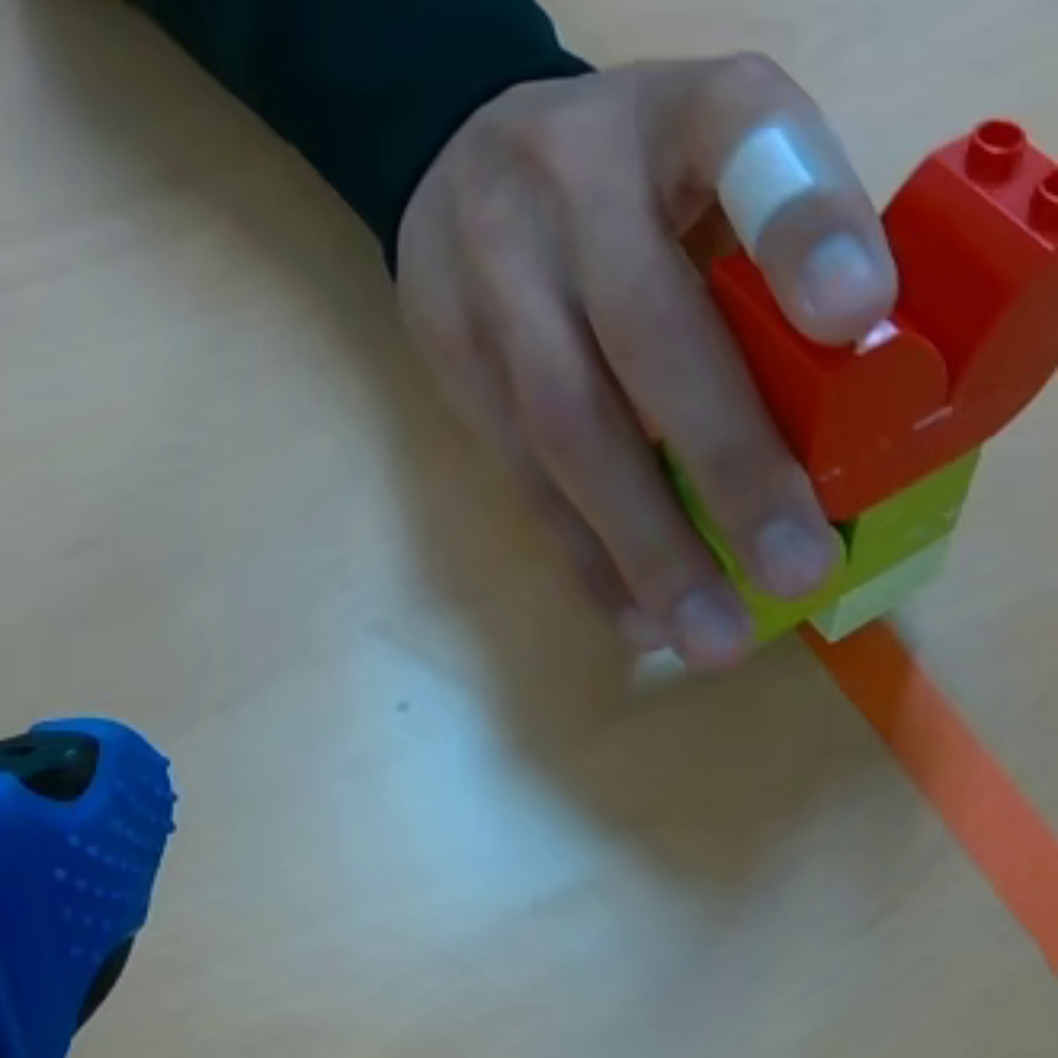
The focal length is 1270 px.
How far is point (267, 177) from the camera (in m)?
0.347
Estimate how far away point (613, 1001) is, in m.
0.250
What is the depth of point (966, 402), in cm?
21.8
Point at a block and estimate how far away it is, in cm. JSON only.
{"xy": [905, 578], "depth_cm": 26.9}
